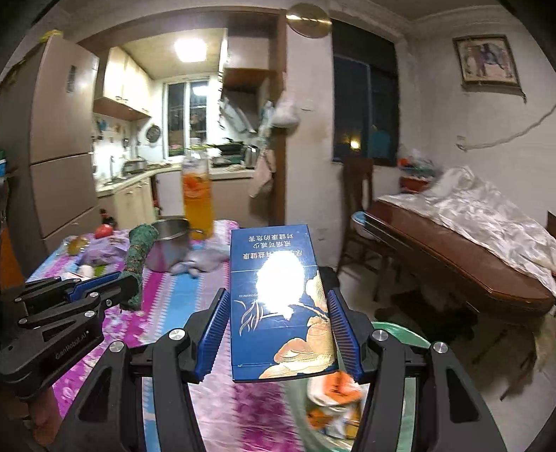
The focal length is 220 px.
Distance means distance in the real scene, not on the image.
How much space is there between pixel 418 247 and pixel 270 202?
1258 millimetres

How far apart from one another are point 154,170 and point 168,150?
0.650m

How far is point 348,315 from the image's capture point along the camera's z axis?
3.58 inches

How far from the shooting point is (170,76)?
2.563m

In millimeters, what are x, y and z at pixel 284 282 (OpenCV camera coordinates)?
(3, 33, 123)

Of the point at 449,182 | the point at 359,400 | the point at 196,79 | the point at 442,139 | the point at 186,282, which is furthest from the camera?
the point at 196,79

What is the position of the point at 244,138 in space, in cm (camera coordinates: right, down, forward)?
(-42.5, -110.9, 256.1)

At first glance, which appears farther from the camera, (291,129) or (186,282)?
(291,129)

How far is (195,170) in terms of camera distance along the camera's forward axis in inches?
21.73

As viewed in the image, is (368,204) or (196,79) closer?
(368,204)

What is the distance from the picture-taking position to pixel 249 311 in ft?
0.366

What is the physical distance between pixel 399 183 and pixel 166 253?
6.491 ft

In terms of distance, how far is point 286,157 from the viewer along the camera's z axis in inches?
56.28

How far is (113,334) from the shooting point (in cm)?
26.2

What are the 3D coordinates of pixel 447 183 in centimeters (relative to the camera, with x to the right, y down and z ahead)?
(125.4, -33.8, 123.4)

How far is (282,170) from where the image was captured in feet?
4.818

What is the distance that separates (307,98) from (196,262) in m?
1.361

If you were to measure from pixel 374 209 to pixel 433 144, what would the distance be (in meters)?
1.333

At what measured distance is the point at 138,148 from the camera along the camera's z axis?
110.99 inches

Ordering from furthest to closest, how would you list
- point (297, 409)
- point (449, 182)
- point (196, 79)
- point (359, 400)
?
point (196, 79), point (449, 182), point (359, 400), point (297, 409)

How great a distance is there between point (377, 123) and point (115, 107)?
270.9 cm

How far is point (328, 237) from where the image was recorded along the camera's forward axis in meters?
1.746
